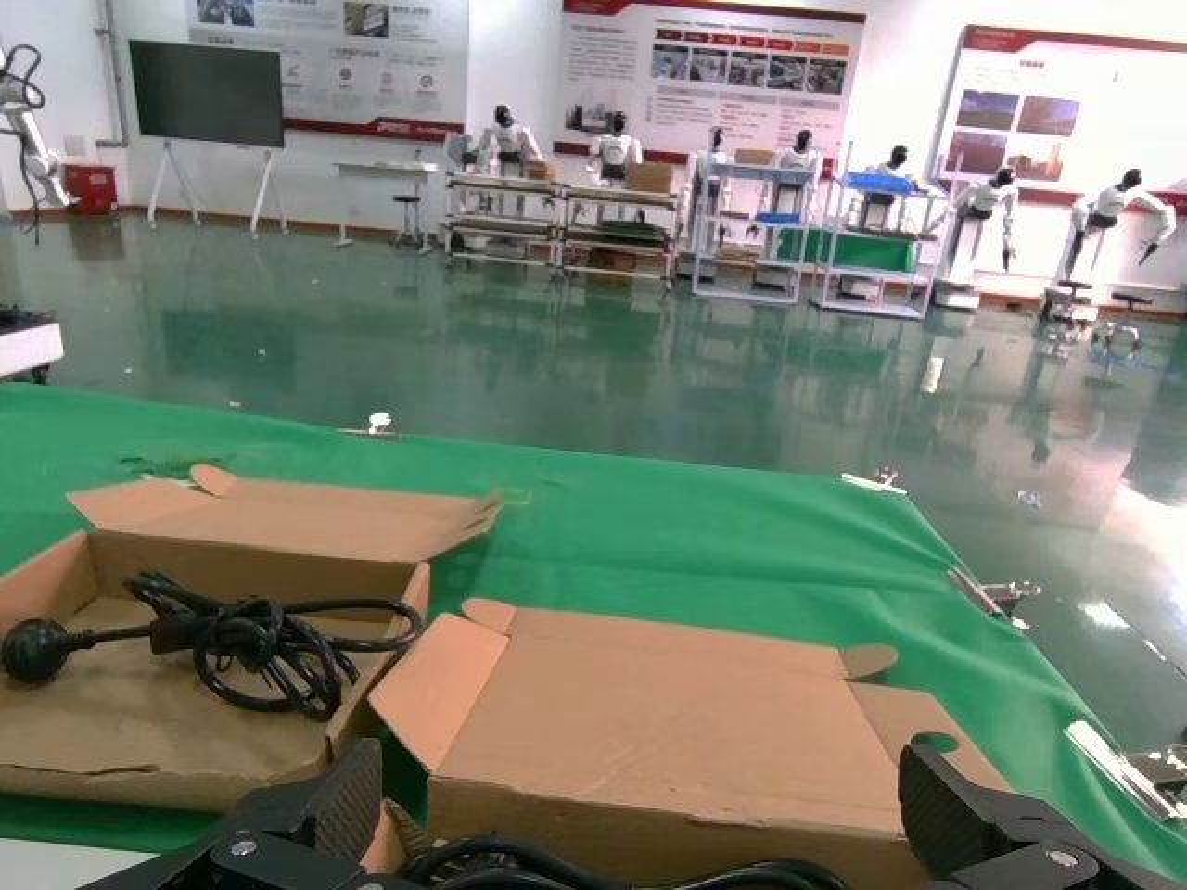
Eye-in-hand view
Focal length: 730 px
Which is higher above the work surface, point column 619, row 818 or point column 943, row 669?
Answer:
point column 619, row 818
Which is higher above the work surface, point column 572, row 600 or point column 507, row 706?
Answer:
point column 507, row 706
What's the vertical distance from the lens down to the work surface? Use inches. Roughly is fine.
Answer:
12
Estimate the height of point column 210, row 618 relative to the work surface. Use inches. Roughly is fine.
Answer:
2
